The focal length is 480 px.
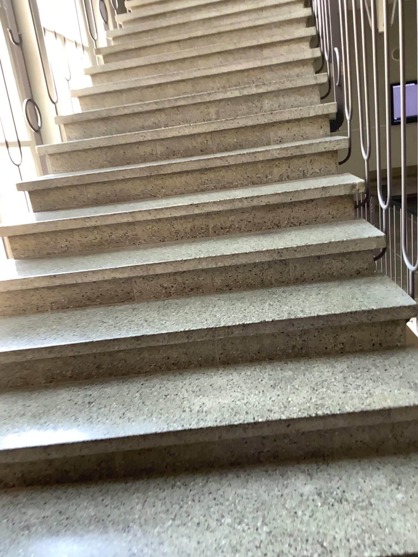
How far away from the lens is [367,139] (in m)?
1.89

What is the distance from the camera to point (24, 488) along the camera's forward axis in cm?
137

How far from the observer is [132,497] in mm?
1275

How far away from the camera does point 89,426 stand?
1356mm

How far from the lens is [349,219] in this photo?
78.3 inches

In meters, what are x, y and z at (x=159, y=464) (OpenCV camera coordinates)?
(-0.14, 0.52, 1.34)

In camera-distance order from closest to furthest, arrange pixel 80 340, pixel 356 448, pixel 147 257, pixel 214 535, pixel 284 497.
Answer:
pixel 214 535, pixel 284 497, pixel 356 448, pixel 80 340, pixel 147 257

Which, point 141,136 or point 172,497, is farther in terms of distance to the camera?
point 141,136

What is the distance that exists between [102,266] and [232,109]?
1.36m

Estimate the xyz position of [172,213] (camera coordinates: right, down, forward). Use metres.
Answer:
(-0.16, -0.28, 2.06)

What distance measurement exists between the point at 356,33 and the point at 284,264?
0.94 metres

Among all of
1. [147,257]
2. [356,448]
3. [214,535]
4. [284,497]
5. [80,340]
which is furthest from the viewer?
[147,257]

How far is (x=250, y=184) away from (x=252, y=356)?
983 millimetres

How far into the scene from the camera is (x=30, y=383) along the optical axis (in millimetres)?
1636

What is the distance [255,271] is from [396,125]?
0.69 metres

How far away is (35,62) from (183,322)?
8.46 ft

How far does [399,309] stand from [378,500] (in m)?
0.59

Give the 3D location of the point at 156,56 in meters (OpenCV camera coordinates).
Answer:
(-0.39, -1.65, 3.52)

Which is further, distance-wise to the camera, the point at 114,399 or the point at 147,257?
the point at 147,257

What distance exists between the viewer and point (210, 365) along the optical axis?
63.0 inches

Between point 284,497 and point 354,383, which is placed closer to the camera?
point 284,497

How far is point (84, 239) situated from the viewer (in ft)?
6.94

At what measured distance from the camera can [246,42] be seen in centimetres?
326
